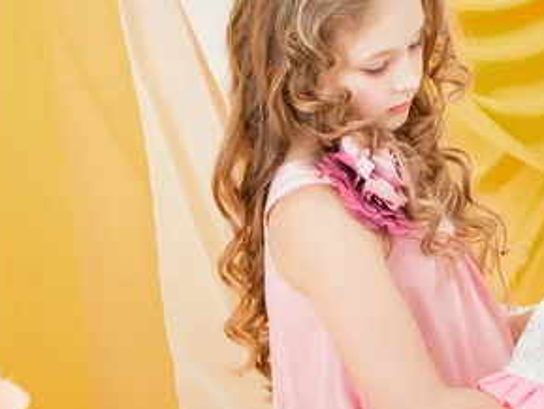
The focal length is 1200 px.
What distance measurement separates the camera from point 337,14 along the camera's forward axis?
132 centimetres

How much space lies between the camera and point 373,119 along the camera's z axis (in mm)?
1353

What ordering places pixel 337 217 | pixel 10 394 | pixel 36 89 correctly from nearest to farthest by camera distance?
pixel 10 394 → pixel 337 217 → pixel 36 89

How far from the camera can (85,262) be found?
1.84 meters

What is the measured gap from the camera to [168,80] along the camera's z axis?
182cm

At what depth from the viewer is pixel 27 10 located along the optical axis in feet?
5.64

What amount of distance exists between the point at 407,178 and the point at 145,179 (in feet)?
2.00

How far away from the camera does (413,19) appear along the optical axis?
52.8 inches

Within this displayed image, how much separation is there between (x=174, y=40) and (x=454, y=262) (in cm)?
63

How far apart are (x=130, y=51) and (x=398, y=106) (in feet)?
1.95

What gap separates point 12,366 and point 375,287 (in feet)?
2.35

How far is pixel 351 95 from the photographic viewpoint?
1.34 meters

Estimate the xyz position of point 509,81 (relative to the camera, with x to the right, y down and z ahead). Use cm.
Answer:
(39, -20, 196)

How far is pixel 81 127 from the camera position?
1.82 metres

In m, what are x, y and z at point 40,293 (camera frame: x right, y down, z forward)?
(-0.34, 0.13, 1.78)

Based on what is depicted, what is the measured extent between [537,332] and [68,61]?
2.72 feet

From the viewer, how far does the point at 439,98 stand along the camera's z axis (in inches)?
60.7

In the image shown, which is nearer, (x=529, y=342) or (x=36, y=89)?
(x=529, y=342)

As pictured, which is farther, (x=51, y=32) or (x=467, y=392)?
(x=51, y=32)

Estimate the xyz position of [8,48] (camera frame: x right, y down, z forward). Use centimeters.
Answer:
(-37, -22, 169)

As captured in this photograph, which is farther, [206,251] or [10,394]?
[206,251]

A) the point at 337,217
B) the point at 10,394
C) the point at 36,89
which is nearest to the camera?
the point at 10,394

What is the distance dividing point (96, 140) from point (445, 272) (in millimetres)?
655
